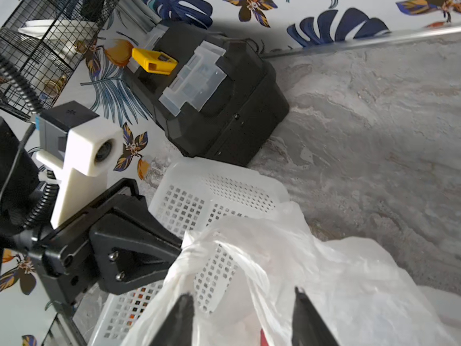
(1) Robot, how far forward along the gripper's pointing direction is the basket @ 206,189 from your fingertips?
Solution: 375 millimeters
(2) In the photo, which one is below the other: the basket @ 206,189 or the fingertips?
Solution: the fingertips
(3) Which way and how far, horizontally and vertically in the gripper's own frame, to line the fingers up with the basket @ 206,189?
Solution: 77 millimeters to the left; 199 millimeters down
